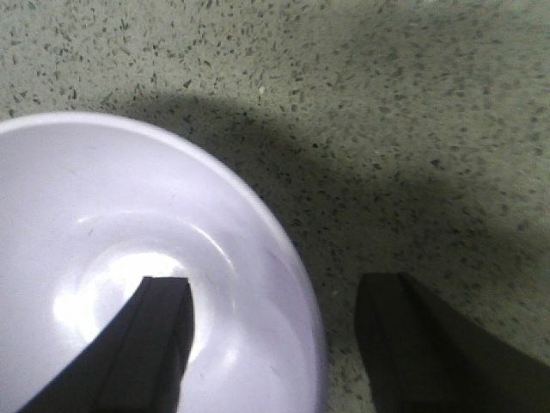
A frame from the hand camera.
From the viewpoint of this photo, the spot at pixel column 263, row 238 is 4.7 inches away.
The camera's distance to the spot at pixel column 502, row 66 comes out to 6.3 inches.
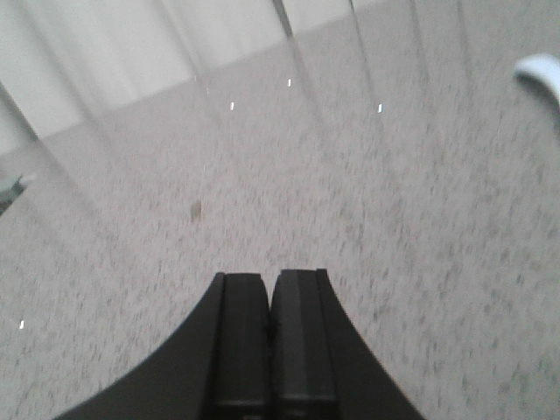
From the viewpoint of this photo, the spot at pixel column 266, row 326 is 3.6 inches away.
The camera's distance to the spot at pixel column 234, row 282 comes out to 4.1 inches.
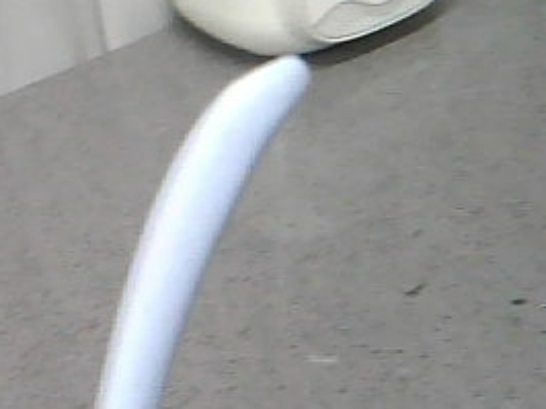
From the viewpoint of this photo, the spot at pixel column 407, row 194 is 26.7 inches away.
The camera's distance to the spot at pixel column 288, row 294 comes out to 23.9 inches.
